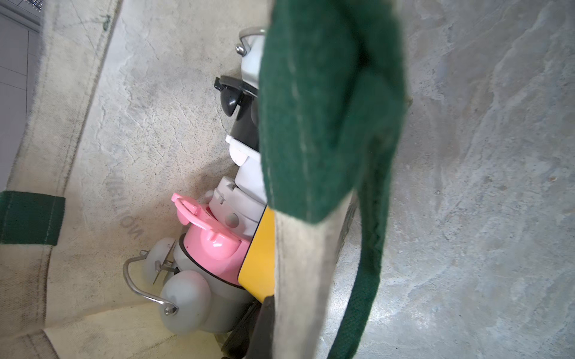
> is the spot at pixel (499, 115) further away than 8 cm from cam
Yes.
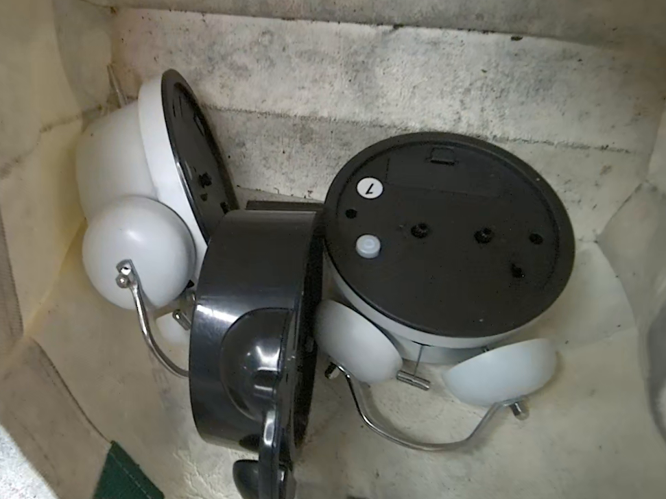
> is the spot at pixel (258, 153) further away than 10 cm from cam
Yes.
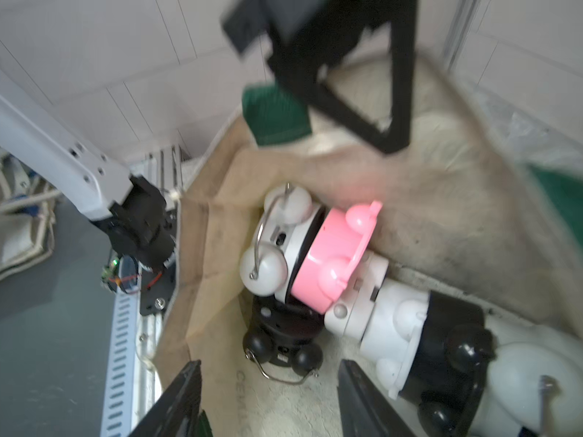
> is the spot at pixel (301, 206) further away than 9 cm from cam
Yes.
